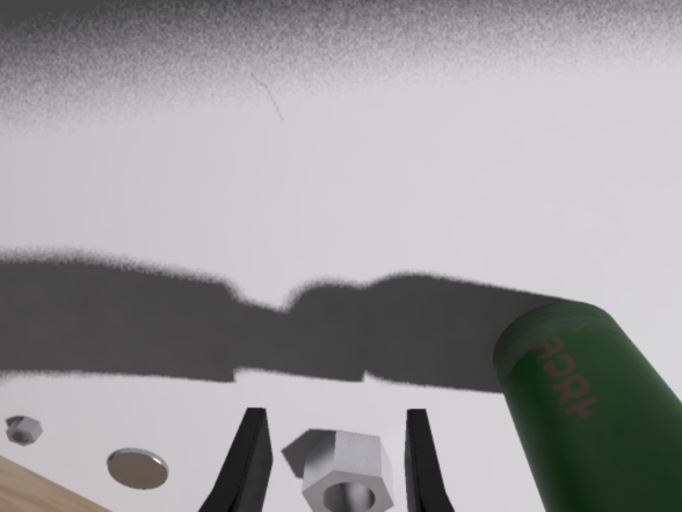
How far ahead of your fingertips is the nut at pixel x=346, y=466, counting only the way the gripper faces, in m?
Approximately 0.016m.
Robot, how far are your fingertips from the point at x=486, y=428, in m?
About 0.074m straight-line.
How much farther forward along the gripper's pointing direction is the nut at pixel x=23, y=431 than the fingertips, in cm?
About 2.4cm, forward only.
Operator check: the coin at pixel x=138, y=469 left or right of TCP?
Looks like left.
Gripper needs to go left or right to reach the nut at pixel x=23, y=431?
That's left.
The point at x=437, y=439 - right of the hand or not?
Yep
